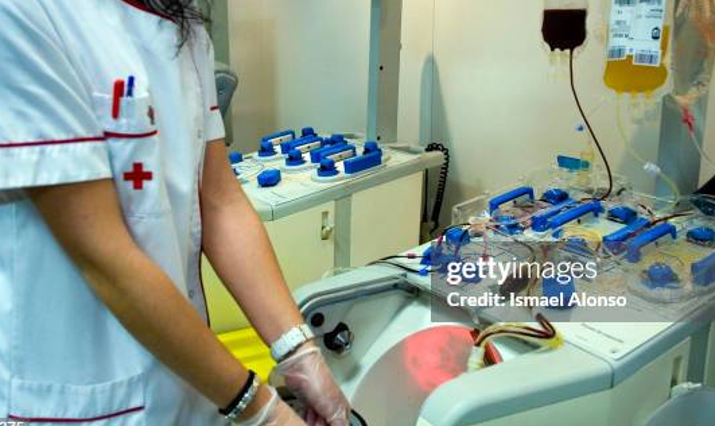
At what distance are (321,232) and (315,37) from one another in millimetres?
1373

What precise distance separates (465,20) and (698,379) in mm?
1405

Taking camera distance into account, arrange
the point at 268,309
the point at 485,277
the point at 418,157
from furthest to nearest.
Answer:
the point at 418,157
the point at 485,277
the point at 268,309

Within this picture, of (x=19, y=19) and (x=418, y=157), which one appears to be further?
(x=418, y=157)

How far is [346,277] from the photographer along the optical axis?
1182 mm

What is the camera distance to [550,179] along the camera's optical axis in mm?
1616

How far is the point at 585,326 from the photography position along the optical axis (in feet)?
3.18

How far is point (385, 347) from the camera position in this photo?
3.76ft

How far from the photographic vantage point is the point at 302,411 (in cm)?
97

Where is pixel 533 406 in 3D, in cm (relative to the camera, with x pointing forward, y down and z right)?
(83, 25, 23)

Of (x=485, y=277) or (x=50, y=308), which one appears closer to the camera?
(x=50, y=308)

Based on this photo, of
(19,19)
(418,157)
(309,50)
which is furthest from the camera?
(309,50)

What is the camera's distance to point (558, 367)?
33.9 inches

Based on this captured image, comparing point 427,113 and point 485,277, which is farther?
point 427,113

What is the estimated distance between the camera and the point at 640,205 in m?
1.41

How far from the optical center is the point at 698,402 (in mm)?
968

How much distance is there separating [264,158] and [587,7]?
3.37 ft

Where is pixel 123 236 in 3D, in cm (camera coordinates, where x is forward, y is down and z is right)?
(69, 3, -26)

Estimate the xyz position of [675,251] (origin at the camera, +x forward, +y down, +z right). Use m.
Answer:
(1.18, 0.07, 0.60)

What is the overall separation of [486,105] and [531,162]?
25cm

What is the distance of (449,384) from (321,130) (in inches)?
86.7

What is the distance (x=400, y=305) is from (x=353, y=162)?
690mm

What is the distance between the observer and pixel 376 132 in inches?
83.0
